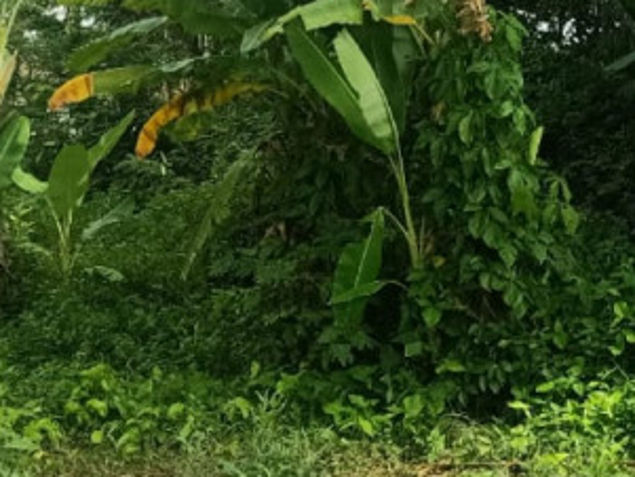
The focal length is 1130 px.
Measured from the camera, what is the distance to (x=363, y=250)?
5283 mm

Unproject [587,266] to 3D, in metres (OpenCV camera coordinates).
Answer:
(1.42, 0.14, 6.17)

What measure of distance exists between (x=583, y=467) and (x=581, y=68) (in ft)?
14.1

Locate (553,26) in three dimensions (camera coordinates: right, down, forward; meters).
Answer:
(1.73, -1.57, 8.42)

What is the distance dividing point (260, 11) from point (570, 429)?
258cm

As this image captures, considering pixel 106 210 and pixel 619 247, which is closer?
pixel 619 247

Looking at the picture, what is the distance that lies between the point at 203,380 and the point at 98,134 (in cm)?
583

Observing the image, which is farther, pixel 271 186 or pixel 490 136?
pixel 271 186

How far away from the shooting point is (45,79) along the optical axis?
11224 millimetres

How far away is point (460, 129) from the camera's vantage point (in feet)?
17.3

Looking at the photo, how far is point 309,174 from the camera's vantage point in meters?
6.06

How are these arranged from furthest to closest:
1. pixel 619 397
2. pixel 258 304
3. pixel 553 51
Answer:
pixel 553 51, pixel 258 304, pixel 619 397

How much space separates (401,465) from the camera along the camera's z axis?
483cm

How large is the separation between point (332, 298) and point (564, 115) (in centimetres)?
327

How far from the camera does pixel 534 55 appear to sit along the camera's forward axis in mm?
8253

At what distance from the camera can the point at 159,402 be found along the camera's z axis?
5602 mm

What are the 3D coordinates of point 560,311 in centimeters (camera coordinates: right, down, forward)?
(116, 35, 562)

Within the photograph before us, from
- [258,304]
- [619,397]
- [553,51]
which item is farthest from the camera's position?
[553,51]

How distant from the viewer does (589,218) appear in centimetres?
728

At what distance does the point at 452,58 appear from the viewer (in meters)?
5.39

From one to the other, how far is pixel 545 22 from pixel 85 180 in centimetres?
362

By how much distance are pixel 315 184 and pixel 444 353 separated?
1.13 meters
